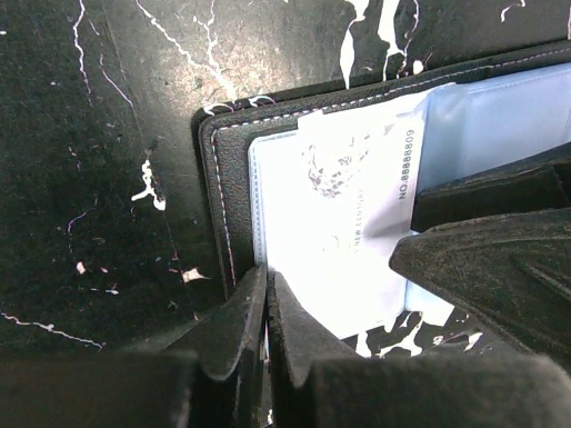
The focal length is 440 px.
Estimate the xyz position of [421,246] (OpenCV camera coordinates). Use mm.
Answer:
(41, 10, 132)

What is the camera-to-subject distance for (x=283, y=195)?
137 mm

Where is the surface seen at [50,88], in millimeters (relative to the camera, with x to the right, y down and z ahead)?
(-55, -29, 100)

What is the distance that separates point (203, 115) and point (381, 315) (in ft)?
0.386

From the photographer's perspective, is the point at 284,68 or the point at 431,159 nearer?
the point at 284,68

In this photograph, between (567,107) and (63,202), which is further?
(567,107)

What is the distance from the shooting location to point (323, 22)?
0.121 meters

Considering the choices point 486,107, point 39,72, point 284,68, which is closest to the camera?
point 39,72

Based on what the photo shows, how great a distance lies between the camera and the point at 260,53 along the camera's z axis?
0.118 m

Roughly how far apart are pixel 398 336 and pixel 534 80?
0.396ft

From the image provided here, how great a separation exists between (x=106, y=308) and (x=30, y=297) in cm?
2.2

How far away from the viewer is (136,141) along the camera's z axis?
0.114 m

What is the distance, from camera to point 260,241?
143 mm

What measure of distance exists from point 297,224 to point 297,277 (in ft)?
0.074

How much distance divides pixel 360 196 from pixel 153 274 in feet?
0.238

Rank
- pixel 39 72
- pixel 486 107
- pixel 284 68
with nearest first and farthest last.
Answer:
pixel 39 72 < pixel 284 68 < pixel 486 107

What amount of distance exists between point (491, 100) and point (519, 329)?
7.7 cm

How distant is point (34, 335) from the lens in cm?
12.7

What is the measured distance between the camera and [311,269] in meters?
0.157

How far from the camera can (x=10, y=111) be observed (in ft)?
0.324

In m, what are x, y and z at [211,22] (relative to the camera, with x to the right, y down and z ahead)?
(-0.018, -0.048, 0.109)

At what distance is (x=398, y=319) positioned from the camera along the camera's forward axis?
0.197m
